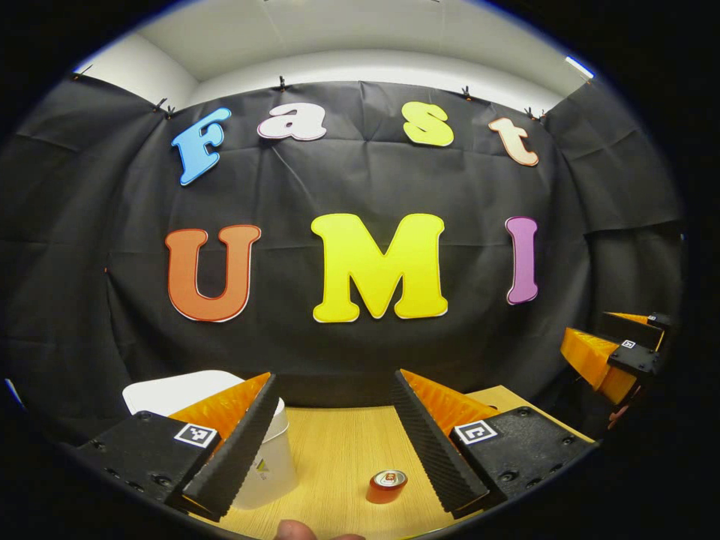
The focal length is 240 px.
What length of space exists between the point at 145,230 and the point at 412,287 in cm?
83.6

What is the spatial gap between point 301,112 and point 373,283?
0.682m

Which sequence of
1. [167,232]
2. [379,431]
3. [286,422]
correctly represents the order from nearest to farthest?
[286,422]
[379,431]
[167,232]

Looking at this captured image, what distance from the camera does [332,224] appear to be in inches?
23.52

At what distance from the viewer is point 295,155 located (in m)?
0.616

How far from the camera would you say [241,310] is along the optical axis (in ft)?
1.837

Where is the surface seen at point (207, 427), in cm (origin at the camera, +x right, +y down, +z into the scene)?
(-5.9, 7.2, 6.1)

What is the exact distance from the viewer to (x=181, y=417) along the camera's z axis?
0.061 m

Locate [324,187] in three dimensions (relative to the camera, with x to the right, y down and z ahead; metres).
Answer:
(-0.093, -0.255, 0.613)

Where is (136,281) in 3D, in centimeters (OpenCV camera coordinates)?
(-68.5, 3.3, 50.1)

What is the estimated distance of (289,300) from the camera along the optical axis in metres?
0.575

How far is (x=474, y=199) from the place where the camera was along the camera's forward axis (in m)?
0.620

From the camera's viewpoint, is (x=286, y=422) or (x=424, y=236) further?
(x=424, y=236)

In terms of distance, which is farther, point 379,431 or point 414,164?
point 414,164

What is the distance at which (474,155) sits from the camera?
63.9 centimetres

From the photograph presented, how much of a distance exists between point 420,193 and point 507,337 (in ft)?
1.808

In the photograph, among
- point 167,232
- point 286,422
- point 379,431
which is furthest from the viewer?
point 167,232

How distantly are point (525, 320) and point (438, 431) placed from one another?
2.472ft

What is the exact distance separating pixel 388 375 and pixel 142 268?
2.697 ft

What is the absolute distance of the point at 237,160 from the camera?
60.0cm

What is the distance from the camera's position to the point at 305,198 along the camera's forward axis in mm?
606

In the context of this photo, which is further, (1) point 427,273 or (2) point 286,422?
(1) point 427,273

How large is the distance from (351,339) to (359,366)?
0.292 ft
